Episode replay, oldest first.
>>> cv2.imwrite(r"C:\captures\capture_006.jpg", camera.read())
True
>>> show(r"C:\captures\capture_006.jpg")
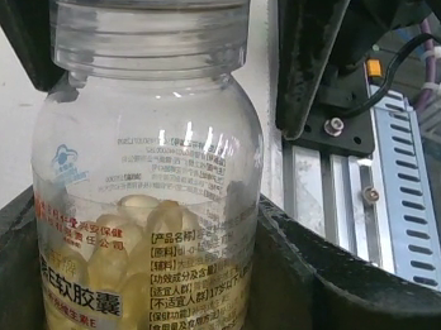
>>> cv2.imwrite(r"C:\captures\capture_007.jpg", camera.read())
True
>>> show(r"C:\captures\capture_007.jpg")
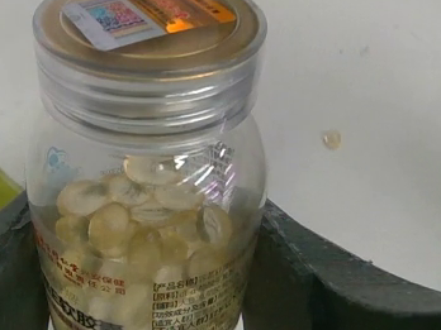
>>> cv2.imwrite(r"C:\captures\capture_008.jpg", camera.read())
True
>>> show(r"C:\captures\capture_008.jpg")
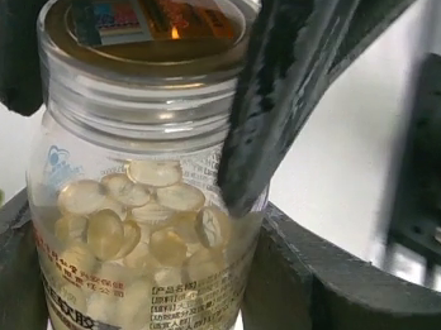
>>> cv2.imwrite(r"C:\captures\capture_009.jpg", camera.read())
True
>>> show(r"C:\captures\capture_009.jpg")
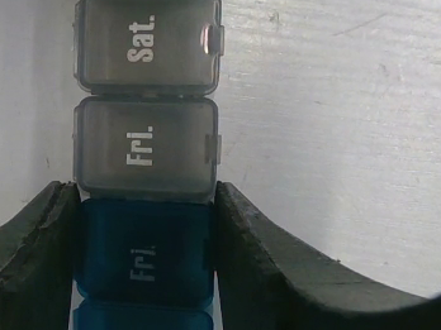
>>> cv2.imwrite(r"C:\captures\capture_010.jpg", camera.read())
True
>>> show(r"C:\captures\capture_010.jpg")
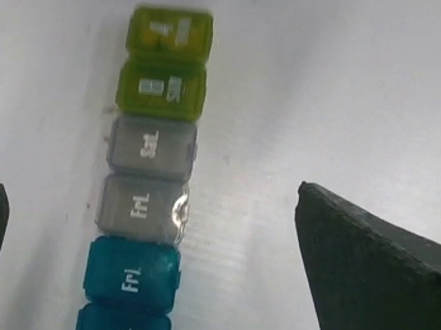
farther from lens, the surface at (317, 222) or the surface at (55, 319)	the surface at (55, 319)
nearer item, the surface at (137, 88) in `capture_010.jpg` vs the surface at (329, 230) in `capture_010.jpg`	the surface at (329, 230) in `capture_010.jpg`
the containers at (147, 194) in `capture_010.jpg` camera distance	22.1 cm
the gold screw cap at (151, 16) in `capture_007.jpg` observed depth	7.7 cm
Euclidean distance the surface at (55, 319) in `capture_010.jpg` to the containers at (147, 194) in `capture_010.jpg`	7.4 cm
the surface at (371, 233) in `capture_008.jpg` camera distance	35.4 cm
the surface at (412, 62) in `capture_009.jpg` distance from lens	15.4 cm
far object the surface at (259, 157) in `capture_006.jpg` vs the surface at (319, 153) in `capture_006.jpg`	the surface at (319, 153) in `capture_006.jpg`
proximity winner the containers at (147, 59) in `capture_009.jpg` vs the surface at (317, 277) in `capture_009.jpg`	the surface at (317, 277) in `capture_009.jpg`
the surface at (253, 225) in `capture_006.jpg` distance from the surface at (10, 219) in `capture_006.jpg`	5.3 cm
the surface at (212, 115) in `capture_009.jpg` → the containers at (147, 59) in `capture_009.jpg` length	2.2 cm
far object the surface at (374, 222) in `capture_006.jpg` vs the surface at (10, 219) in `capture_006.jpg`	the surface at (374, 222) in `capture_006.jpg`
